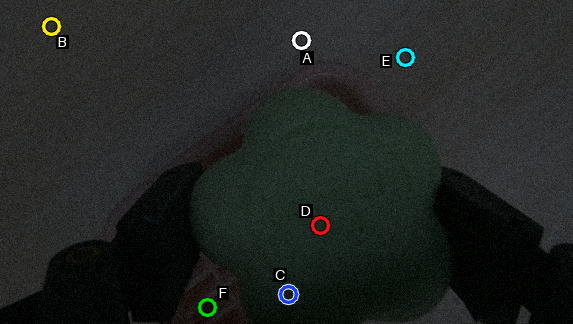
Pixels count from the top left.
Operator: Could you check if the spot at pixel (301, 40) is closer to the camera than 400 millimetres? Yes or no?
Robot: Yes
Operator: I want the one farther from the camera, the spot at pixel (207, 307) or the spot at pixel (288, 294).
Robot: The spot at pixel (207, 307)
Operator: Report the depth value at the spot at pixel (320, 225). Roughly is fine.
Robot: 72 millimetres
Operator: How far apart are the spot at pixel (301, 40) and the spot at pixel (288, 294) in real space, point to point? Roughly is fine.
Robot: 126 millimetres
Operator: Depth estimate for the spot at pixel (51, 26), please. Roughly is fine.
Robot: 163 millimetres
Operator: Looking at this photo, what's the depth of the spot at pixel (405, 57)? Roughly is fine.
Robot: 162 millimetres
